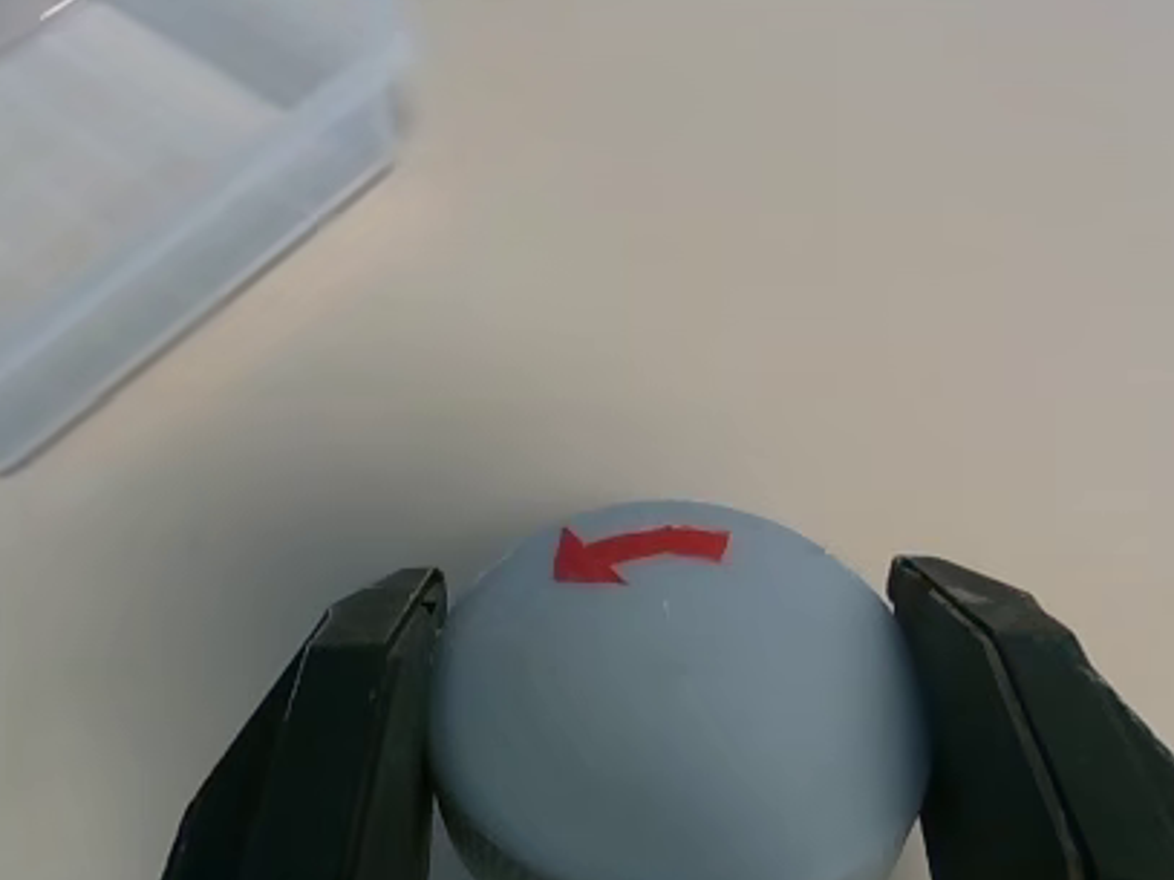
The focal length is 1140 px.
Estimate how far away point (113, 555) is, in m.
0.17
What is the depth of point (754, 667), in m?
0.11
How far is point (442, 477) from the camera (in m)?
0.17
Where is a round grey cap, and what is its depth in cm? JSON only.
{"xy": [682, 745], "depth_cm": 10.5}
